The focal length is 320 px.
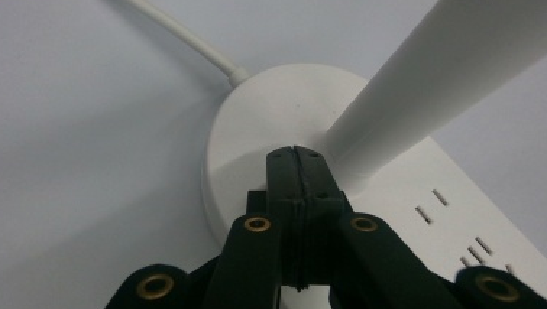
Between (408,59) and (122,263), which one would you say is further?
(122,263)

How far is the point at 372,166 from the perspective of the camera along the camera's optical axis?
0.335ft

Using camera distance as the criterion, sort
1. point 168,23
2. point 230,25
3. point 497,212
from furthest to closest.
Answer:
1. point 230,25
2. point 168,23
3. point 497,212

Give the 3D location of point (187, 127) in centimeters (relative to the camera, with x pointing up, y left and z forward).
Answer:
(1.2, 4.0, 14.5)

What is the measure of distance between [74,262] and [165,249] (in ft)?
0.105

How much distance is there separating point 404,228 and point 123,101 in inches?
5.17

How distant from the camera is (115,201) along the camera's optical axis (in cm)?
12.4

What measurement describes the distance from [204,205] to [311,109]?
0.059 m

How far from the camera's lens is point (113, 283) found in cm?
11.2

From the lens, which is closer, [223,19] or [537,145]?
[223,19]

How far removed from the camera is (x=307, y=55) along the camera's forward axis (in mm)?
185

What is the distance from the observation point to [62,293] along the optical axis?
10.7cm

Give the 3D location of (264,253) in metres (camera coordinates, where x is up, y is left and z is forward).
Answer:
(-0.019, 0.002, 0.062)

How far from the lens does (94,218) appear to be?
119 millimetres

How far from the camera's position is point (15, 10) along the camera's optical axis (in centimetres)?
14.8

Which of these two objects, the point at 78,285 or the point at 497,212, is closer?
the point at 78,285

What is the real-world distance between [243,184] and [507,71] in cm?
7.8

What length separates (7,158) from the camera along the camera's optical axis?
12.0cm

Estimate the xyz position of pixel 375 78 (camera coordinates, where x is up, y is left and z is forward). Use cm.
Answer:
(2.0, -2.7, 8.4)

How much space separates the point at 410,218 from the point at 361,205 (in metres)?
0.021

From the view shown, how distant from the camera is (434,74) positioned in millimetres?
67

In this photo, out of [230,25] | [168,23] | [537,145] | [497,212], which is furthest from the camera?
[537,145]

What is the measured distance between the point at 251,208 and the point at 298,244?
1.6cm
